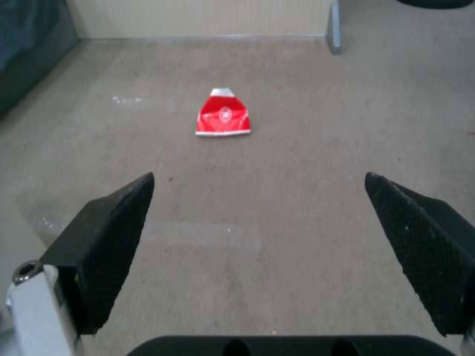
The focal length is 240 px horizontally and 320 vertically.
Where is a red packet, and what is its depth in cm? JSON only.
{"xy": [223, 116], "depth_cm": 72.7}
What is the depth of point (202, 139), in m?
0.710
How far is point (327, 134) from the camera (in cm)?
68.8
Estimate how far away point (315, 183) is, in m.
0.589
